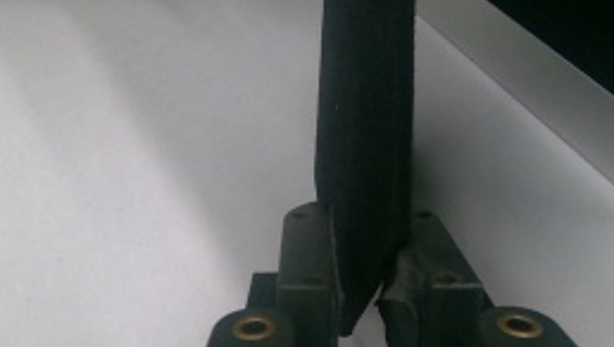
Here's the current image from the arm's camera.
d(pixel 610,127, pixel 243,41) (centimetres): 12.0
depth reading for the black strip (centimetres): 8.4
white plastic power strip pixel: no white plastic power strip in view
